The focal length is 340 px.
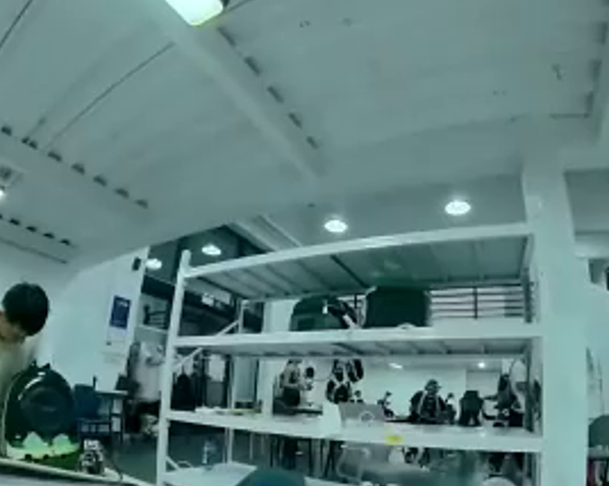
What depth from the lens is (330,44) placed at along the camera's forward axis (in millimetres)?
1804

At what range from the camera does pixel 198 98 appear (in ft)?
7.302

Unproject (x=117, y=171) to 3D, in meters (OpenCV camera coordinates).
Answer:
(-1.593, -0.670, 2.976)

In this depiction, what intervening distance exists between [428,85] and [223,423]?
213.1cm

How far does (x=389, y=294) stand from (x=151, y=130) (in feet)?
6.860

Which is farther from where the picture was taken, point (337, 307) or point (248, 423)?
point (337, 307)

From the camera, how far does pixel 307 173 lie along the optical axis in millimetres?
2549

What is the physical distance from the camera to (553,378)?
1.104 metres

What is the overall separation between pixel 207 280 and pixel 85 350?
12.010 feet

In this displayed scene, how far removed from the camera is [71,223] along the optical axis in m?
3.827

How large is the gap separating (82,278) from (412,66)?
193.37 inches

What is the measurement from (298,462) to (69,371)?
345.2 cm

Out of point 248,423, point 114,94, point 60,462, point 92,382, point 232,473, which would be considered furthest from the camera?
point 92,382

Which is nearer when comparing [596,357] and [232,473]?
[232,473]

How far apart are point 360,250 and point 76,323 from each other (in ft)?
15.263

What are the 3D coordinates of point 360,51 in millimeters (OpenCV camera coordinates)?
(256, -1022, 1811)

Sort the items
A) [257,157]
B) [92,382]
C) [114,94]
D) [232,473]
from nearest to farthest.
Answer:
[232,473] < [114,94] < [257,157] < [92,382]

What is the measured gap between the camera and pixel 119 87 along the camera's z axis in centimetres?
214.7

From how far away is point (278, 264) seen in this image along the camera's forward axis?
1818 millimetres

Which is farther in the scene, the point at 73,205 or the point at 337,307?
the point at 73,205

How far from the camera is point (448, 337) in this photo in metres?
1.177

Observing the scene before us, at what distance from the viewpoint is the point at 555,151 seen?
1760 millimetres

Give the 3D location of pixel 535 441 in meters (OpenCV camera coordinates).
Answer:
(0.817, 0.664, 0.892)
